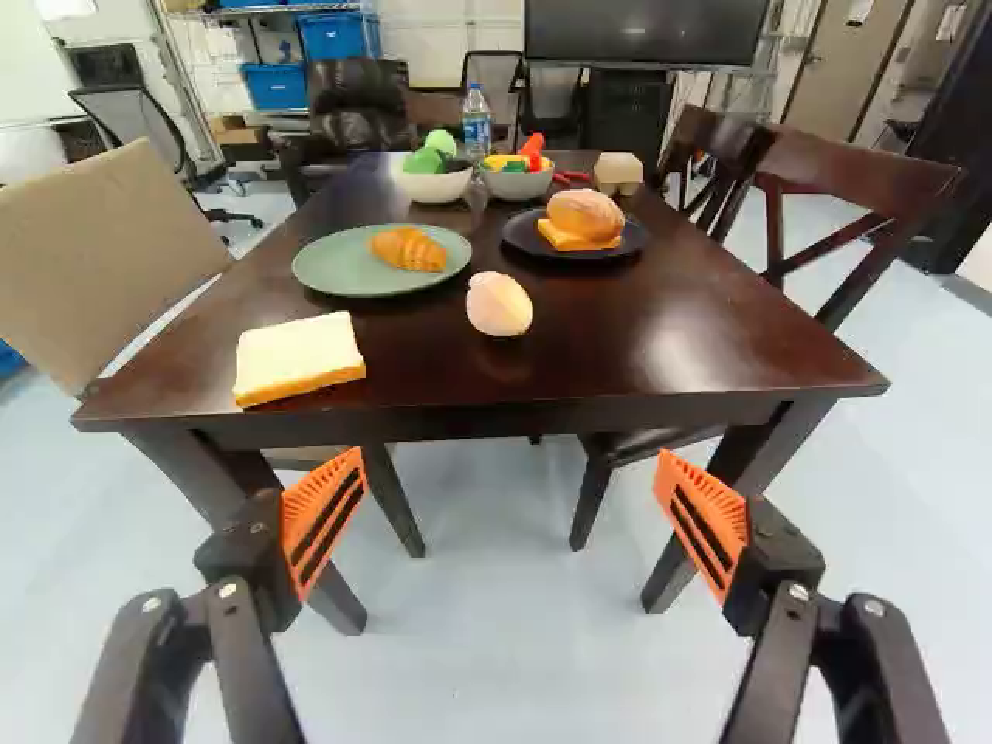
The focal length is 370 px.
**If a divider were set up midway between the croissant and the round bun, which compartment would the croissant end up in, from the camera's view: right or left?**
left

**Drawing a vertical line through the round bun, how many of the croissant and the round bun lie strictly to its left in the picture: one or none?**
one

